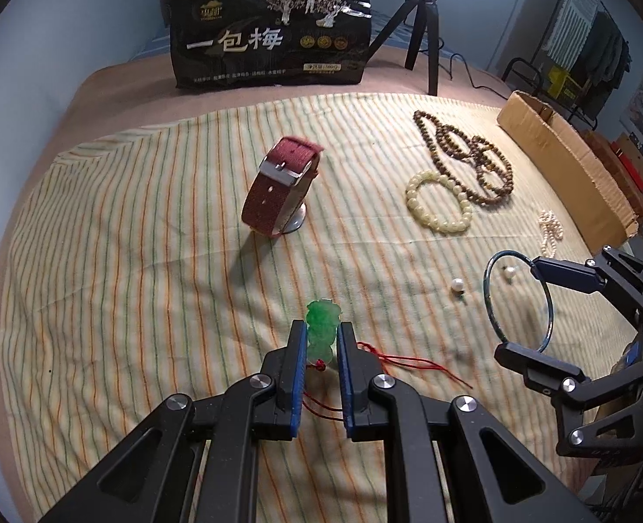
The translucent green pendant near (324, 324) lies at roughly 12.0 cm from the camera.
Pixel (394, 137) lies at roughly 22.9 cm from the camera.
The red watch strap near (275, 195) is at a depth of 12.0 cm.
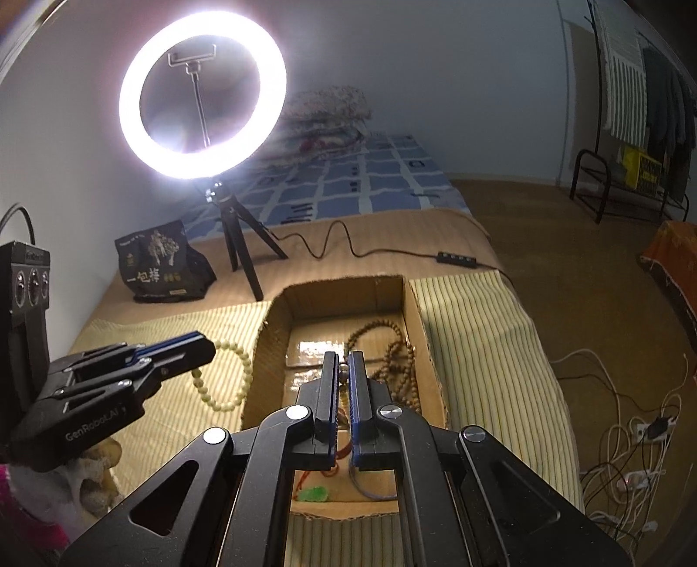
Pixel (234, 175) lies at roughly 109.4 cm from the camera.
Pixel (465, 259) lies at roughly 41.9 cm from the camera.
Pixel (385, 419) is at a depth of 7.5 cm.
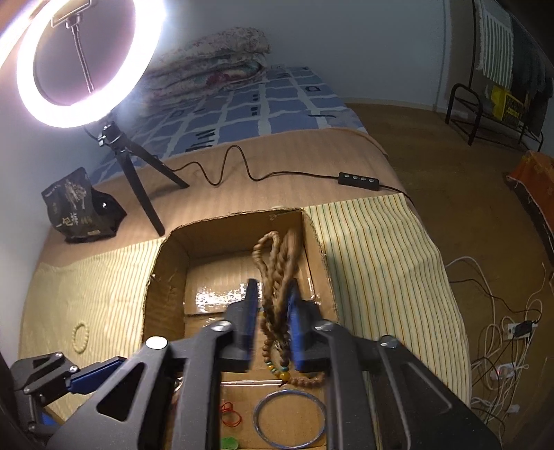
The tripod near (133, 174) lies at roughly 27.4 cm from the camera.
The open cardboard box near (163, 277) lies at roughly 21.3 cm from the camera.
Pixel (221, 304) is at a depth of 22.7 cm.
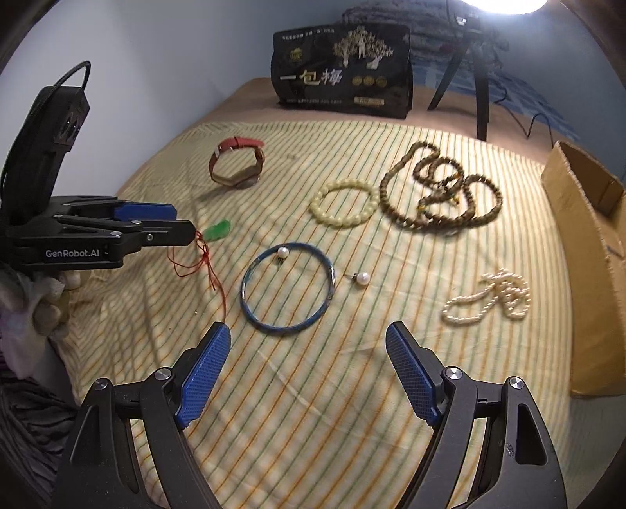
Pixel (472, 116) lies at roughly 29.1 cm from the camera.
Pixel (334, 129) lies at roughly 28.5 cm from the camera.
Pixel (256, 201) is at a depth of 22.7 cm.
